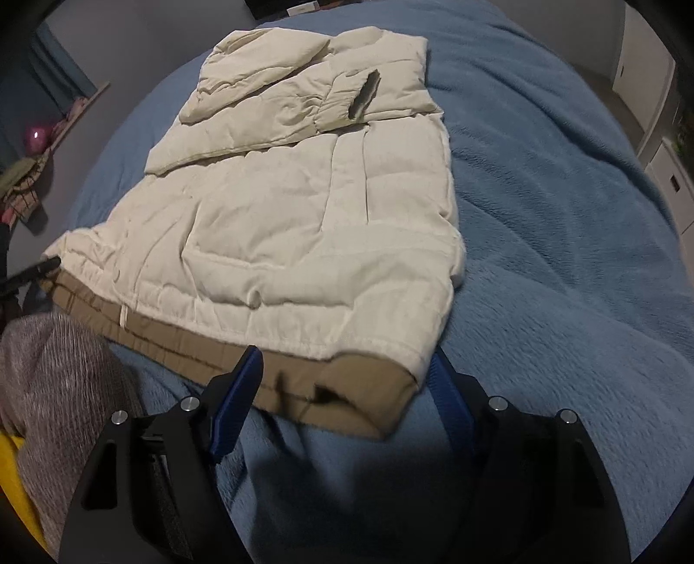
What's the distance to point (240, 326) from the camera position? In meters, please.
0.167
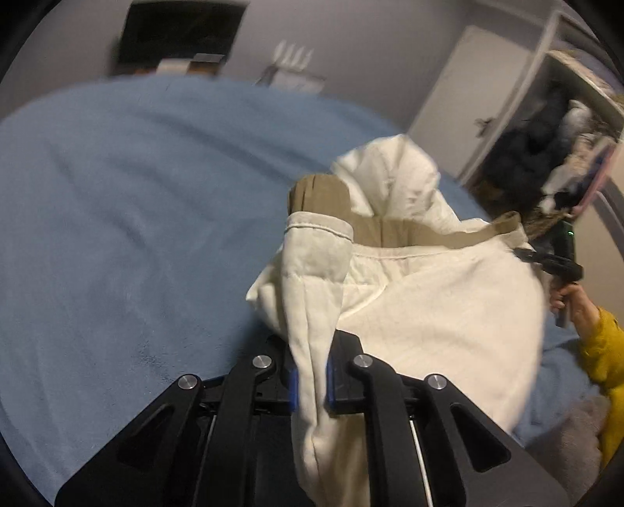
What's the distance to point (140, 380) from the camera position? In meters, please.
0.151
